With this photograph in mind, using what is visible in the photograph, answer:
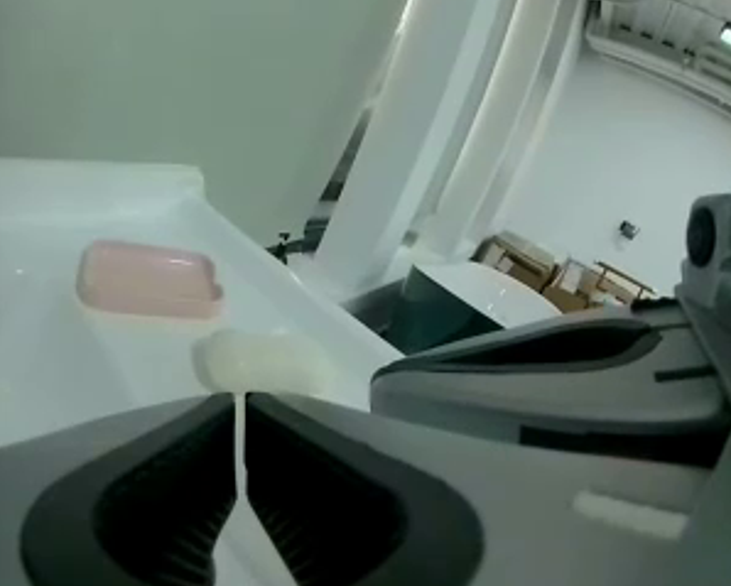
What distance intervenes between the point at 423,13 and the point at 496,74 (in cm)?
105.3

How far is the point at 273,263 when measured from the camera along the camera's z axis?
0.383 m

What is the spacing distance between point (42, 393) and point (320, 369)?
0.657 ft

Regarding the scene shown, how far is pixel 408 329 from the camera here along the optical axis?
1182 millimetres

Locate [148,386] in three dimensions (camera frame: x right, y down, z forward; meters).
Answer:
(-0.131, 0.064, 0.207)

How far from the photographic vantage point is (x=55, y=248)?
9.81 inches

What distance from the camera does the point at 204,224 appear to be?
396 mm

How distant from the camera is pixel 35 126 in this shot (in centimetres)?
34.9

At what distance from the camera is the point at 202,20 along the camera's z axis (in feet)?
1.572

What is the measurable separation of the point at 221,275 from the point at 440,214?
191.0 cm

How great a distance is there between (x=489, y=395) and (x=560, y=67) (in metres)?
3.299

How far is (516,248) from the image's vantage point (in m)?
2.795

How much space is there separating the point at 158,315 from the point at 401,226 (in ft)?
3.640

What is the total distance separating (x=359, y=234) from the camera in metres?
1.237

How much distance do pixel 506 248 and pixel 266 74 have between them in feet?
8.010

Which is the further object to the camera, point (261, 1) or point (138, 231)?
point (261, 1)

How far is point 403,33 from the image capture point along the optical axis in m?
1.000

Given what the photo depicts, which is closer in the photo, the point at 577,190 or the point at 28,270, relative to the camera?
the point at 28,270

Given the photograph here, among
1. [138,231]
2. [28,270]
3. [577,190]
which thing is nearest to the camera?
[28,270]

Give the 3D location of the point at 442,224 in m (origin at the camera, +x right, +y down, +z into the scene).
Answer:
(0.442, -0.375, 2.130)

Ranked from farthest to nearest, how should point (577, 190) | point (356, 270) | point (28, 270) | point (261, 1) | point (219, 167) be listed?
point (577, 190) > point (356, 270) > point (219, 167) > point (261, 1) > point (28, 270)

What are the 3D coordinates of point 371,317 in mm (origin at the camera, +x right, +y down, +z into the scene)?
(25, 96, 1494)

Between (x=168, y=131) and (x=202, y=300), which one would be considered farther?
(x=168, y=131)
